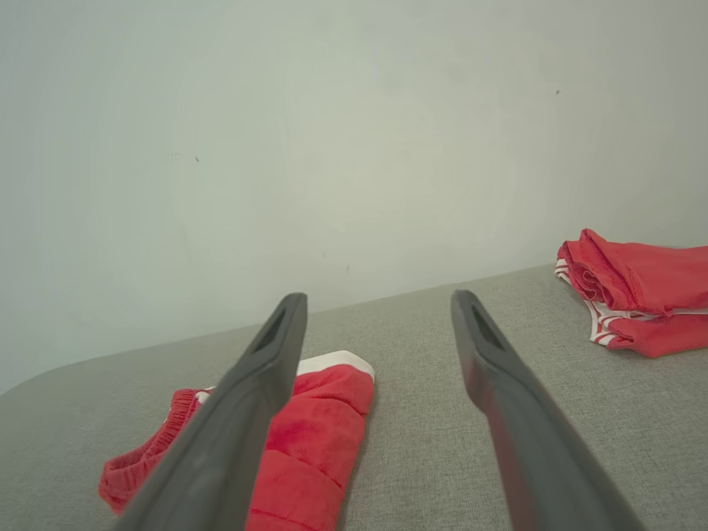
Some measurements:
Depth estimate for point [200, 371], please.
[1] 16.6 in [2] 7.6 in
[1]
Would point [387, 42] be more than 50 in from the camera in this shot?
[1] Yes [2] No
[2]
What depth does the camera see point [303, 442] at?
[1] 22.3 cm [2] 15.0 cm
[1]
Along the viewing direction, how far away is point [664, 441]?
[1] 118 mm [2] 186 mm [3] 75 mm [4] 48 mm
[2]
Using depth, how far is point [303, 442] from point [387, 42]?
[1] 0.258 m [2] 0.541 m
[2]
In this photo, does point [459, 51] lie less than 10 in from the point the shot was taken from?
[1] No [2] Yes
[1]
